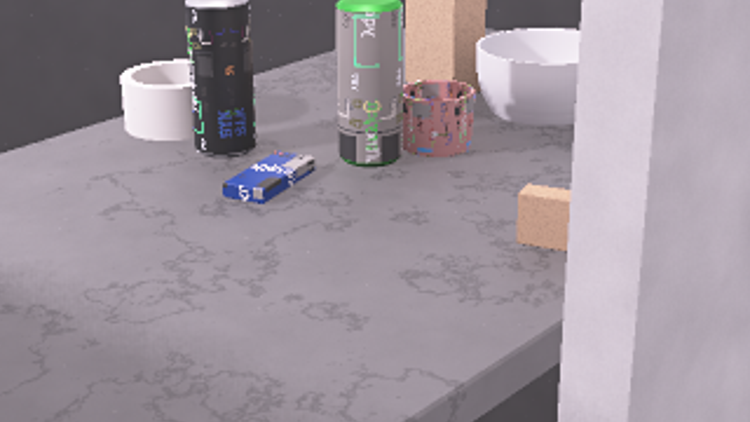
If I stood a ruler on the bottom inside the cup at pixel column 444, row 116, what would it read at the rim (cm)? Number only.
4.6
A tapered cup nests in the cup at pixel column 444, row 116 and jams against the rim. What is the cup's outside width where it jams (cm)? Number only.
5.8
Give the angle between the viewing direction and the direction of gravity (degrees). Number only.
68
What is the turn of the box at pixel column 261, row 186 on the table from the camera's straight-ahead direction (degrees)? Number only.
27
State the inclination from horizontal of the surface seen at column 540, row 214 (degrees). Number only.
90
